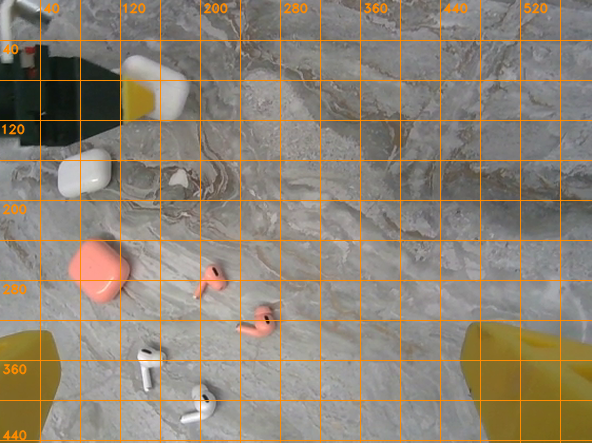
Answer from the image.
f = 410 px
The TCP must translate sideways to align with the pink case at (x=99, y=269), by 138 millimetres to the left.
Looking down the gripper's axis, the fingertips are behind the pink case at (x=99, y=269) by 229 millimetres.
